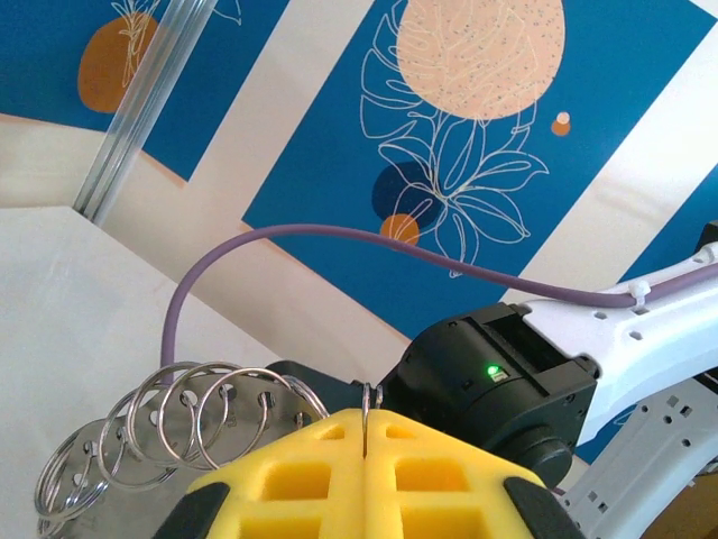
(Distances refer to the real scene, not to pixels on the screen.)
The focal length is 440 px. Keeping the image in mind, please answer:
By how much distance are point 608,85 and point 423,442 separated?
2.333ft

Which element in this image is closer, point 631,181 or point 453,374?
point 453,374

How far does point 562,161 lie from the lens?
2.128 feet

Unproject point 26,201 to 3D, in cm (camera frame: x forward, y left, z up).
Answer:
(64.1, 49.0, 9.9)

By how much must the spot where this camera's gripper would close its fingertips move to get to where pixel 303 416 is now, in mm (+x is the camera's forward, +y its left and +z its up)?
(67, 22, -19)

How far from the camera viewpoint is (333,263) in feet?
2.368

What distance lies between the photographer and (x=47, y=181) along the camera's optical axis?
0.652 metres

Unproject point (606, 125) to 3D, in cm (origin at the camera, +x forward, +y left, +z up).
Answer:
(63.3, -35.7, 20.8)

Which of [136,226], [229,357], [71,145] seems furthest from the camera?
[136,226]

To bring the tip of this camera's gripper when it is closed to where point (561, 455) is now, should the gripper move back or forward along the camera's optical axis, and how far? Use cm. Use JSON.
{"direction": "forward", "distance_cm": 8.6}

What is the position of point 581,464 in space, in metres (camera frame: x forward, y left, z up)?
(0.715, -0.363, -0.320)

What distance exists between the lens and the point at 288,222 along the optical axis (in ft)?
2.369

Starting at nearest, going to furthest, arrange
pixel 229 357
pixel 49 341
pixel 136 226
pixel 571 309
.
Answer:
pixel 571 309 → pixel 49 341 → pixel 229 357 → pixel 136 226

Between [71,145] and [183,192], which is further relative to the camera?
[183,192]

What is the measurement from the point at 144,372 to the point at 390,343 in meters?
0.379

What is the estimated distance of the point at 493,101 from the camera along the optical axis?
2.131 feet

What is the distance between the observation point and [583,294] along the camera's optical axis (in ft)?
0.802

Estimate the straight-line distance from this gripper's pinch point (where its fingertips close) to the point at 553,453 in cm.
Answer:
12.1

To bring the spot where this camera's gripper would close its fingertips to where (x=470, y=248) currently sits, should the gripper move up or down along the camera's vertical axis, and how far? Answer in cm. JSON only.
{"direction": "up", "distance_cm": 6.6}

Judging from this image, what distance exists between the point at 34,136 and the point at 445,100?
576mm

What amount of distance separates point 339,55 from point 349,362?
19.20 inches

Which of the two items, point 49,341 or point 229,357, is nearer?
point 49,341

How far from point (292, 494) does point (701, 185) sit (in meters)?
0.765

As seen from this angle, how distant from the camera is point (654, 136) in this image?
0.626 meters

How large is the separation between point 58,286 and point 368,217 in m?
0.427

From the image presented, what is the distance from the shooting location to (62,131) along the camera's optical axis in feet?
2.046

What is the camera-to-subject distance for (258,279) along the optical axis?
74.4cm
